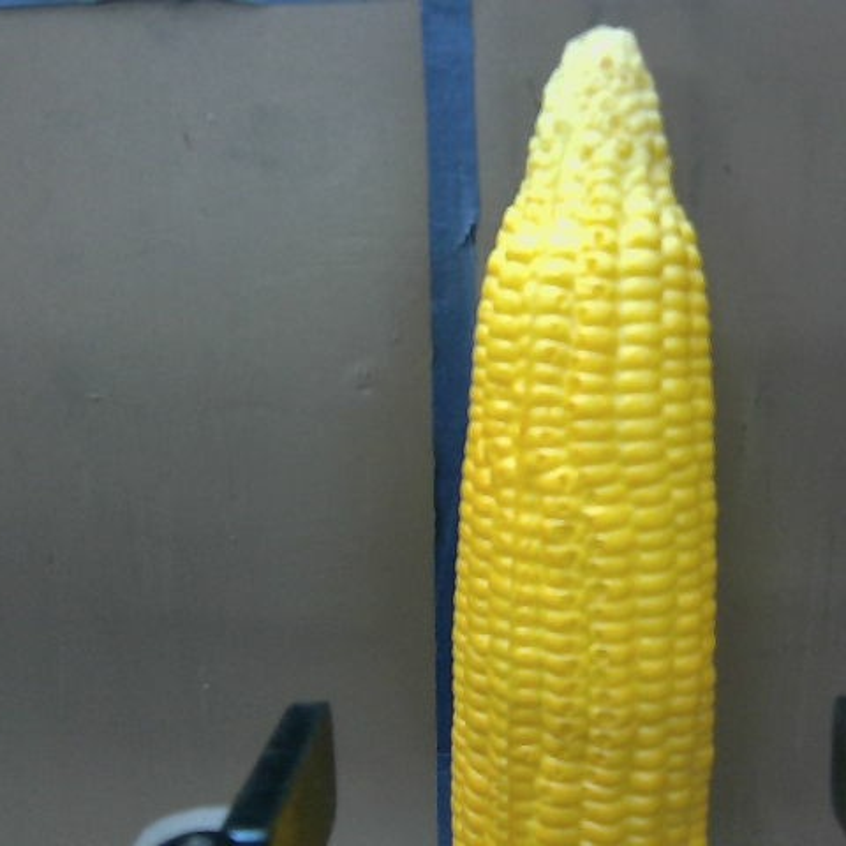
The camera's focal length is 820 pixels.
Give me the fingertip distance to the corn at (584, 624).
1.3 in
